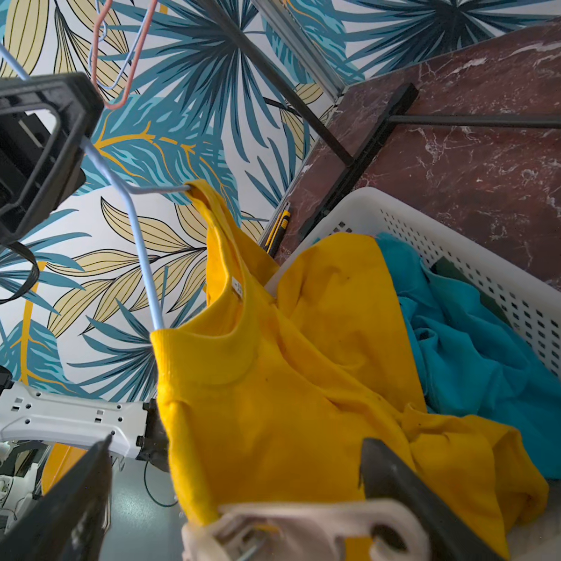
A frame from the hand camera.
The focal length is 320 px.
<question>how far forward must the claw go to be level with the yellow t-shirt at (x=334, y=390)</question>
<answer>Approximately 4.3 in.</answer>
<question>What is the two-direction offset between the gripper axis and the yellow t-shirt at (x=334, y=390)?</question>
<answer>In the tool frame, pointing the fingers straight at the yellow t-shirt at (x=334, y=390) calls for a shift of 2.8 in to the right and 3.3 in down.</answer>
